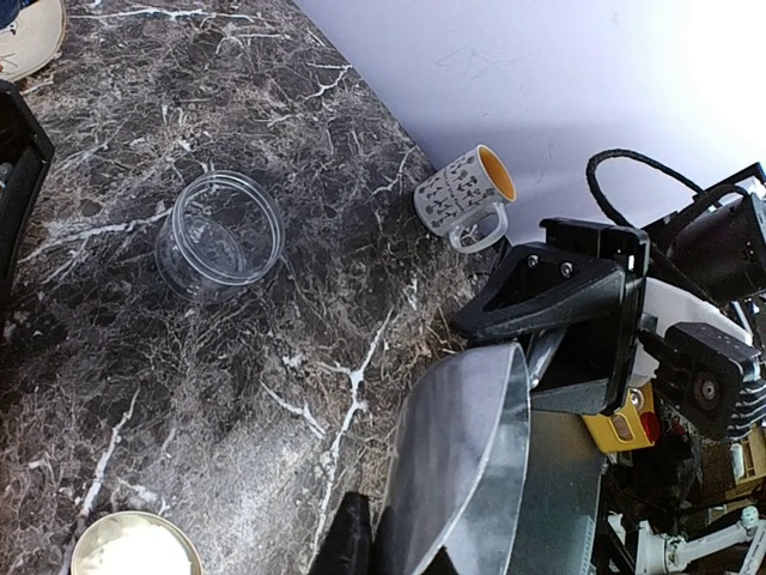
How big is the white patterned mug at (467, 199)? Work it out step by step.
True span ~ 11.9 cm
Opposite edges: (445, 166), (495, 241)
Span in the image = sqrt((495 - 445)**2 + (241 - 166)**2) = 90 px
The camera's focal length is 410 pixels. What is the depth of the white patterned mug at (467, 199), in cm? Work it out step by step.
Distance from the camera = focal length * true span / span in the image = 410 * 11.9 / 90 = 54.2 cm
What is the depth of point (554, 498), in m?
0.540
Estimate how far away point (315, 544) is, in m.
0.277
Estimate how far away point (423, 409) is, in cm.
9.6
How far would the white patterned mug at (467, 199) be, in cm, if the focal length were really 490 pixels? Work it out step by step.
Distance from the camera = focal length * true span / span in the image = 490 * 11.9 / 90 = 64.8 cm
